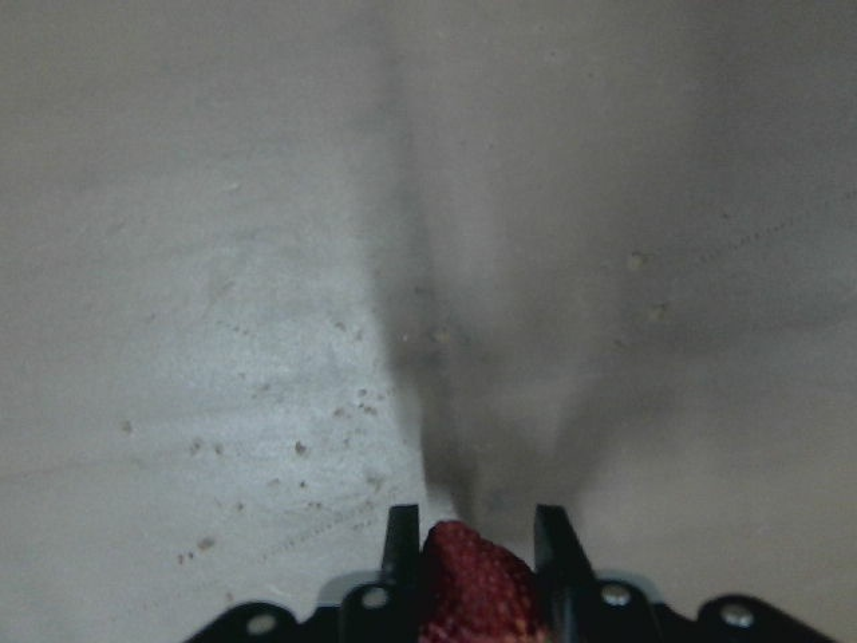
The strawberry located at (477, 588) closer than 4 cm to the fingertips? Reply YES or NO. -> YES
